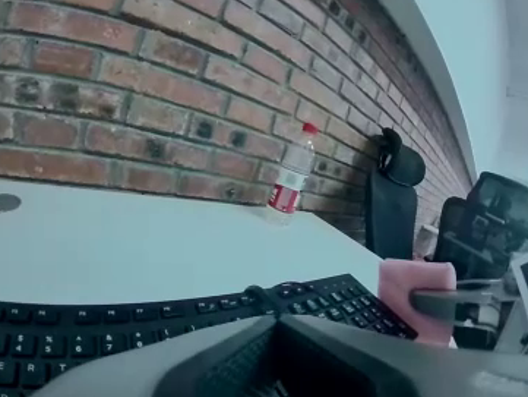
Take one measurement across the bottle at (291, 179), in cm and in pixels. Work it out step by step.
True size ≈ 21.5 cm
Edges: (277, 221), (311, 124)
Size in the image = √((311 - 277)² + (221 - 124)²) = 103 px
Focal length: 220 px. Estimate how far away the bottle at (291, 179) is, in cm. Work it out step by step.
Distance = focal length · true size / size in the image = 220 · 21.5 / 103 = 45.9 cm
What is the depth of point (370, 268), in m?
0.416
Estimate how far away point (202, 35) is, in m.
0.334
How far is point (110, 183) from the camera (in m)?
0.354
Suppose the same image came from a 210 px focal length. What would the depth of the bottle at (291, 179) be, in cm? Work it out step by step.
Distance = focal length · true size / size in the image = 210 · 21.5 / 103 = 43.8 cm
